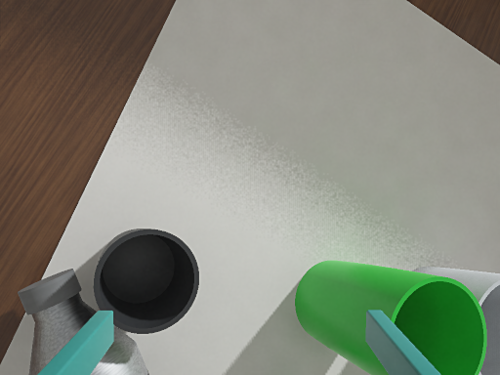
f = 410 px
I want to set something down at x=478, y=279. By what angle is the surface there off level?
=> 89 degrees
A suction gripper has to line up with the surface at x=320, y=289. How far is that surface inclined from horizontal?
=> 88 degrees
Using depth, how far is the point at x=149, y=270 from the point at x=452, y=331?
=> 0.194 metres
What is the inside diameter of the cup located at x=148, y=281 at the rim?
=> 0.048 metres
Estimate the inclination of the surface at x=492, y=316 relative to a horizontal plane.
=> 88 degrees
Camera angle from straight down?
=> 20 degrees
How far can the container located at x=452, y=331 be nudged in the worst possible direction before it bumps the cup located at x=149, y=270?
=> 0.091 metres
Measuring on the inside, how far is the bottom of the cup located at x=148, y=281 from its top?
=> 0.060 metres
